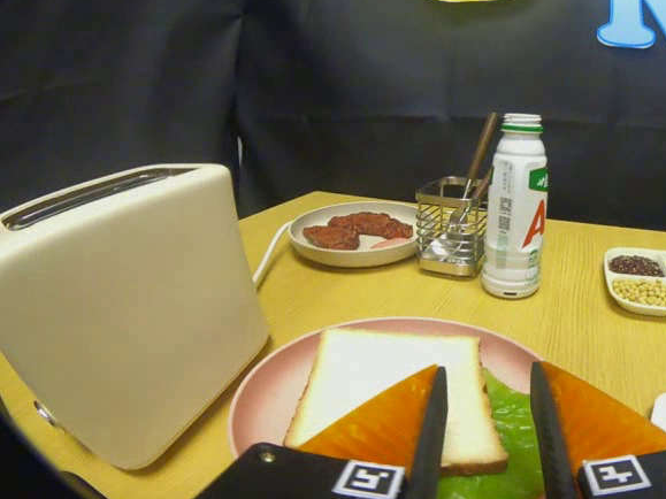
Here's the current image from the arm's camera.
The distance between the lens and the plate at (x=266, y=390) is 9.0in.
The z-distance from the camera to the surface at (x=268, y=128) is 35.5in.
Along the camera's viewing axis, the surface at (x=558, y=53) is 19.1in out.
